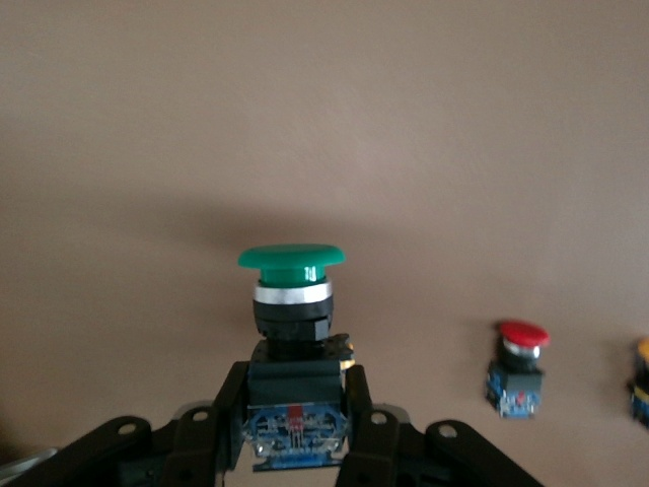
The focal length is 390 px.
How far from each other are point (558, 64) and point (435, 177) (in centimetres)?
13.2

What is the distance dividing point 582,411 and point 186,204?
0.41 meters

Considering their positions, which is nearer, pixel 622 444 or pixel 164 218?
pixel 164 218

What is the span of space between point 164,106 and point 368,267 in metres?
0.21

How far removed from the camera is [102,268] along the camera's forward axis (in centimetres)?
32.1

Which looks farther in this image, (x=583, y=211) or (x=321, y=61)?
(x=583, y=211)

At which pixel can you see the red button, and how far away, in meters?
[518,367], 0.330 meters

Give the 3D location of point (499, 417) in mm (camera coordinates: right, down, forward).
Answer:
(161, 161, 364)

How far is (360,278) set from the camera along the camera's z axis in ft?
1.09

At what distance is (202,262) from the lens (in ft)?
1.06

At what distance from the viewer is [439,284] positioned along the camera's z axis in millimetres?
338

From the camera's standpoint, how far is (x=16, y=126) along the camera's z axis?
0.980 feet

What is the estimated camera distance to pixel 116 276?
0.32 meters

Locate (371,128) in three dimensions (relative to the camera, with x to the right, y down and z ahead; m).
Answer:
(0.036, -0.093, 0.313)

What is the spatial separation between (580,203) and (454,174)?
114 mm

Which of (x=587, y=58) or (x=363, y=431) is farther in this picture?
(x=587, y=58)

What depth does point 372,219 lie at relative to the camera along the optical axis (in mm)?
326

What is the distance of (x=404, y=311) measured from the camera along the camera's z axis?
0.34 meters
